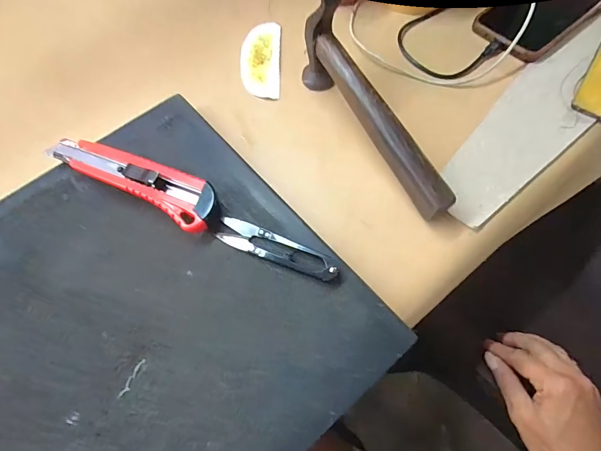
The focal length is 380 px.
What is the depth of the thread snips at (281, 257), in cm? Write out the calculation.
Edges: (219, 231), (337, 278)
Actual size across the view: about 9.2 cm
Size in pixels = sqrt((337 - 219)^2 + (278 - 231)^2) = 127 px
Depth = focal length * actual size / size in pixels = 380 * 9.2 / 127 = 27.5 cm
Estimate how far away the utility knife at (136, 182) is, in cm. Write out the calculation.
Edges: (58, 141), (209, 224)
Actual size across the view: about 13.7 cm
Size in pixels = sqrt((209 - 58)^2 + (224 - 141)^2) = 172 px
Depth = focal length * actual size / size in pixels = 380 * 13.7 / 172 = 30.3 cm
